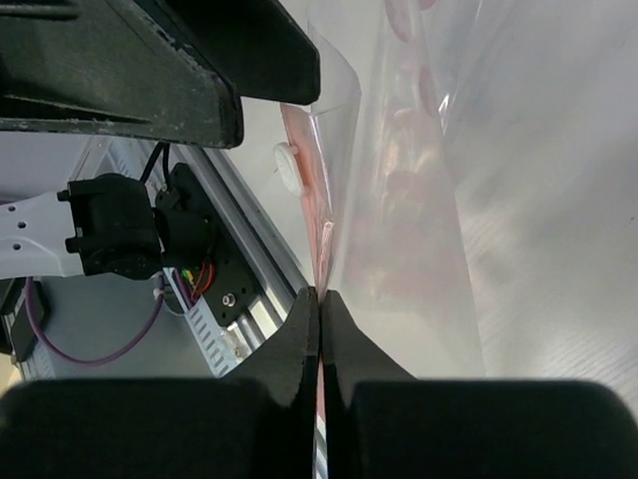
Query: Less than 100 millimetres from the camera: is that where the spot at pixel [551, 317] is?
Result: no
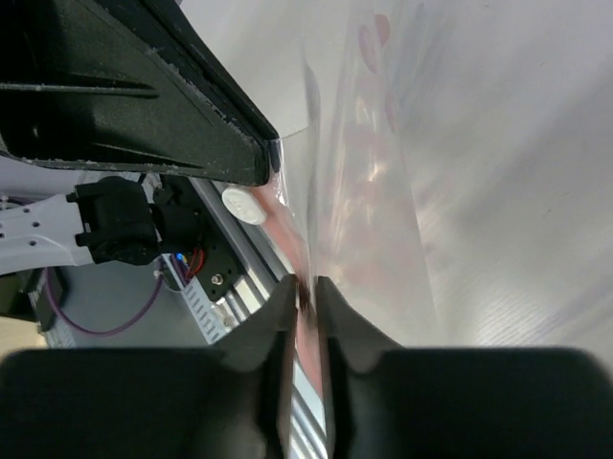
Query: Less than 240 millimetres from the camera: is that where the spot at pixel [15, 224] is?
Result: no
